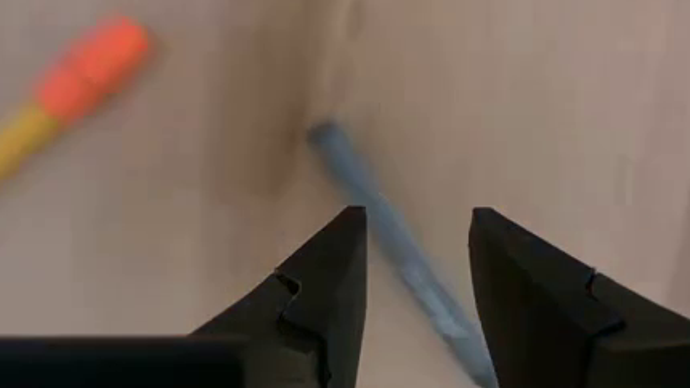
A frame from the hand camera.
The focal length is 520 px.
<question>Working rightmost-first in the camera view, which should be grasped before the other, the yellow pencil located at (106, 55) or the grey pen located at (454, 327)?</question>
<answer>The grey pen.</answer>
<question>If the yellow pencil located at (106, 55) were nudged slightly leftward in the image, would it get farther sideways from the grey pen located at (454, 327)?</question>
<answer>Yes.</answer>
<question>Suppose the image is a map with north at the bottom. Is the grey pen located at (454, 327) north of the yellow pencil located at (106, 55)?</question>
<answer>Yes.</answer>
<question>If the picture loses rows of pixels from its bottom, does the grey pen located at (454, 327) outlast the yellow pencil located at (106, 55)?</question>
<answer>No.</answer>
